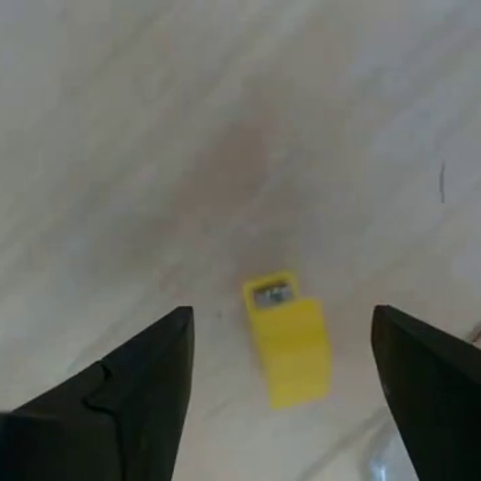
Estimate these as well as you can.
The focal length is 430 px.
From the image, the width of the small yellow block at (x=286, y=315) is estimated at 2 centimeters.
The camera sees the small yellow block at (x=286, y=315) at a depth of 13 centimeters.
